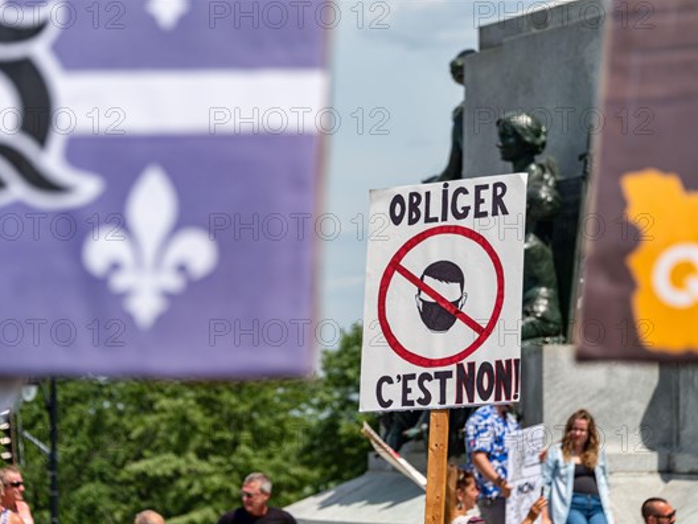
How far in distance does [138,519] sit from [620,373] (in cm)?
811

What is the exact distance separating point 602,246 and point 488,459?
11.1 meters

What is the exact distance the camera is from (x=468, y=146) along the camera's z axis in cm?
2218

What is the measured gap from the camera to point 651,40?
4659 millimetres

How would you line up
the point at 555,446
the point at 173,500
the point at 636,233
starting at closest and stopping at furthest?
the point at 636,233, the point at 555,446, the point at 173,500

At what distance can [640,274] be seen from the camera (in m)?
4.60

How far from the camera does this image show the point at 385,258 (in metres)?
11.0

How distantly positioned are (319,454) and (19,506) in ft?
149

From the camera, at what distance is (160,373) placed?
15.0 feet

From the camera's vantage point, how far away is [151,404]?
6335cm

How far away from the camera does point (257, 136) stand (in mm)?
4585

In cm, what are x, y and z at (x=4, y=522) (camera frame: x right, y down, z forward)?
(-178, 134, 1206)

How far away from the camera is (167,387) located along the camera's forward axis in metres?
62.8

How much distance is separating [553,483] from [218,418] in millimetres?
49082

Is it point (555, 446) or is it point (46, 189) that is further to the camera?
point (555, 446)

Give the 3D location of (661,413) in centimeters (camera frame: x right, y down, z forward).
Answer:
(253, 123, 1893)

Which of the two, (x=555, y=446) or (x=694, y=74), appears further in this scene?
(x=555, y=446)

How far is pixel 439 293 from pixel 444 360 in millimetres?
325

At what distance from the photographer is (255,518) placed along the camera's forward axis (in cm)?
1345

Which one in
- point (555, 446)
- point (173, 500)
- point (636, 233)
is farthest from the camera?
point (173, 500)

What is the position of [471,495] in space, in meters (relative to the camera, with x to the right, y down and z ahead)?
(0.72, 1.37, 13.67)

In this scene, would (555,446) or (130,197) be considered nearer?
(130,197)

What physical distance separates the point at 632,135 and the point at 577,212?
51.1 ft
